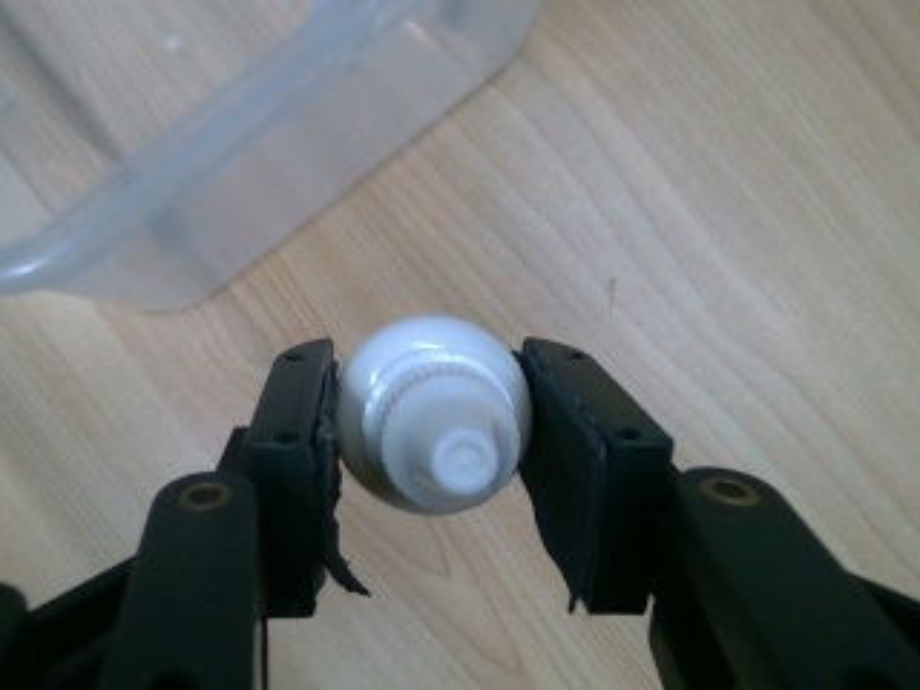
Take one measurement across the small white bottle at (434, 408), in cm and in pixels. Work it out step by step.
Actual size ≈ 2.8 cm
Opposite edges: (434, 317), (434, 513)
Apparent size = 513 − 317 = 196 px
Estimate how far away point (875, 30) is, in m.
0.209
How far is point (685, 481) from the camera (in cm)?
6.9
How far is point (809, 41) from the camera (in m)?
0.209
